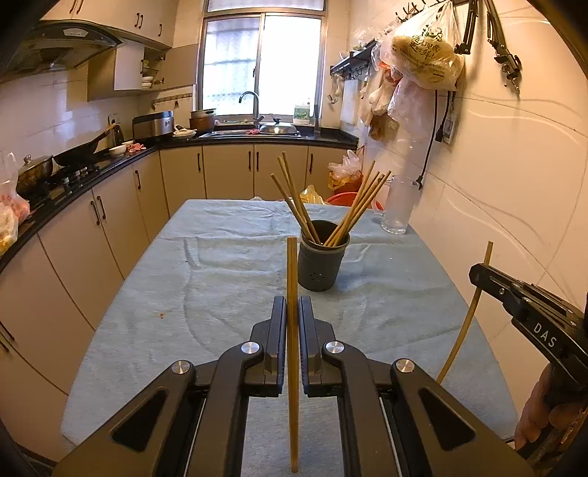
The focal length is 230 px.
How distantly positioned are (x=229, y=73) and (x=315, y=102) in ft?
2.838

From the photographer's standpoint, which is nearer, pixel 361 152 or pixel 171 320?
pixel 171 320

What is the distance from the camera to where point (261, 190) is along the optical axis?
1596 millimetres

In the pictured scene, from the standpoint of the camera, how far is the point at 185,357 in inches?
10.19

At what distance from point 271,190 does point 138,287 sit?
1.347 m

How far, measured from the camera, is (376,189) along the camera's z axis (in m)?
0.338

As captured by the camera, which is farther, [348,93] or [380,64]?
[348,93]

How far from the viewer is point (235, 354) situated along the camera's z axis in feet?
0.231

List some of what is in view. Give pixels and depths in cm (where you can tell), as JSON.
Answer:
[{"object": "dark grey utensil cup", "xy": [322, 257], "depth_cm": 34.7}, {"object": "table", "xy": [228, 278], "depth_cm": 39.8}, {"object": "frosted glass mug", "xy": [398, 207]}]

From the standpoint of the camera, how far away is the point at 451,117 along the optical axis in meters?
0.498

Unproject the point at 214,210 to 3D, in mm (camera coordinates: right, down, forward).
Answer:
(-222, -97, 613)

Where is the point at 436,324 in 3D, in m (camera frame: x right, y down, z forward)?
(0.262, 0.144, 0.331)

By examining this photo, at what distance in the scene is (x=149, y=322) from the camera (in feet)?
0.954

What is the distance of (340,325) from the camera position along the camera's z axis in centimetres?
33.2

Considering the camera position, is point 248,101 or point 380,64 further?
point 248,101

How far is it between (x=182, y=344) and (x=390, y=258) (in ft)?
1.494

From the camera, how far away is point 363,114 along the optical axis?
101.5cm

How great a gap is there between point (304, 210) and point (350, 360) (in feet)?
0.991
